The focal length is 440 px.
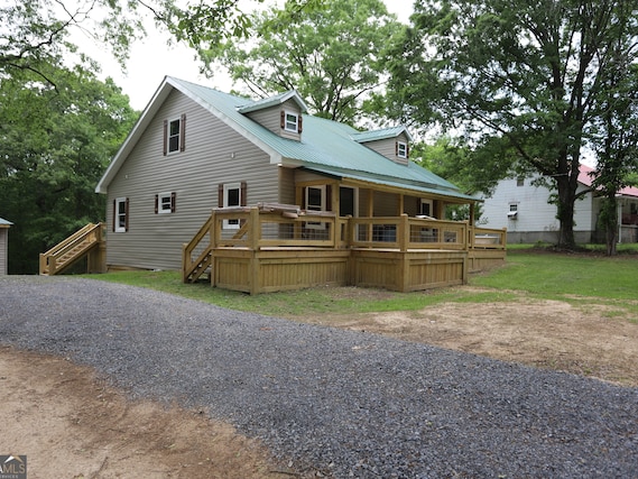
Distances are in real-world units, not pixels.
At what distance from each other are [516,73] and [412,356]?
844 inches

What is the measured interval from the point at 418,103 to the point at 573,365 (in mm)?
19747

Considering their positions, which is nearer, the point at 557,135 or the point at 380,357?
the point at 380,357

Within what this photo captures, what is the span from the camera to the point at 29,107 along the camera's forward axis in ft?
43.4

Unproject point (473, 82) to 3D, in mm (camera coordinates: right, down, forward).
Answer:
(7772, -7887, 21951)

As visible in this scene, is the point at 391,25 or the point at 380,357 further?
the point at 391,25

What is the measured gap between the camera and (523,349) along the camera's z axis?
5.14 meters

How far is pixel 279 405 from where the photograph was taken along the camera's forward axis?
341cm

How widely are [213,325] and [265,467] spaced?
11.6 feet

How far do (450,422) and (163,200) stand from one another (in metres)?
15.6

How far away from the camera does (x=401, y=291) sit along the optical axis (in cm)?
1062

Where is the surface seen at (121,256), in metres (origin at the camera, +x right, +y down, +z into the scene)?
(-8.41, 0.72, 18.45)

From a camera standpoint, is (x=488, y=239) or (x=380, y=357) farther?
(x=488, y=239)

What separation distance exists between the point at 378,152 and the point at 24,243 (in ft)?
77.6

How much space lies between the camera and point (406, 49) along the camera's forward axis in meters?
22.3

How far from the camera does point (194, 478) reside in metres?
2.60

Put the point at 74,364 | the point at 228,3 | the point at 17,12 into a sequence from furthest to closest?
the point at 17,12
the point at 228,3
the point at 74,364

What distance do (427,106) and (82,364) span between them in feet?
69.3

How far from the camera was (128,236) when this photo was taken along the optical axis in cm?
1813

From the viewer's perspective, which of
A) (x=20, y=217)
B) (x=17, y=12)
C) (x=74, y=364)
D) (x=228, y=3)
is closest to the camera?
(x=74, y=364)

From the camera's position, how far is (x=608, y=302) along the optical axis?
359 inches

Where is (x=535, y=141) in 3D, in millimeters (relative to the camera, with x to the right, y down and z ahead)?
(10979, -4951, 22207)

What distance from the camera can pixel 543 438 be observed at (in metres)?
2.88
